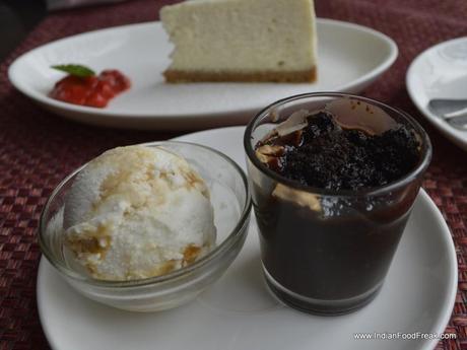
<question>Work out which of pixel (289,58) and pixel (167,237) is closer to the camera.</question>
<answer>Pretty sure it's pixel (167,237).</answer>
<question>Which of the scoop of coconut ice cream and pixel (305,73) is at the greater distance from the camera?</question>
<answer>It would be pixel (305,73).</answer>
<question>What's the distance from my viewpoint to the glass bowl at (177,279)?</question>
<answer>Around 30.6 centimetres.</answer>
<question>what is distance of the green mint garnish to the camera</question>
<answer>Somewhere near 49.1 centimetres.</answer>
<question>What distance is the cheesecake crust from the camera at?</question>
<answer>53.2 centimetres or so.</answer>
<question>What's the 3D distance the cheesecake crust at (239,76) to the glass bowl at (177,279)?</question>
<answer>Roughly 25.3 centimetres in a straight line.</answer>
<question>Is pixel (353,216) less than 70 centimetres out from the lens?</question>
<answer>yep</answer>
